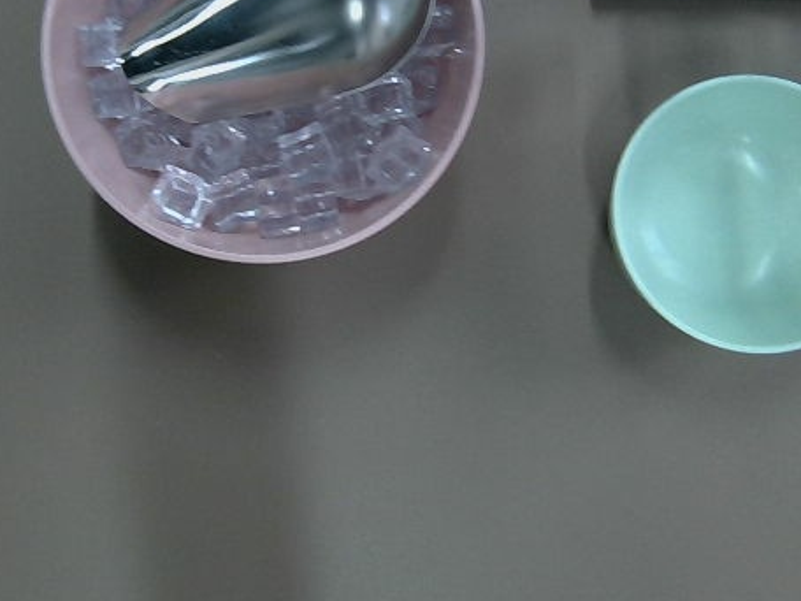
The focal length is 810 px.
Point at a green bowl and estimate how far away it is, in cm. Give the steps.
Position in the image: (749, 199)
Endpoints: (748, 76), (748, 352)
Span in pixels = 352 − 76 = 276 px
True span ≈ 13.7 cm
Distance = focal length × true span / span in pixels = 810 × 13.7 / 276 = 40.2 cm
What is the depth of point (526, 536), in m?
0.435
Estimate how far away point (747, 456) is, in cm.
43.6
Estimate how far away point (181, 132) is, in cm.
40.0
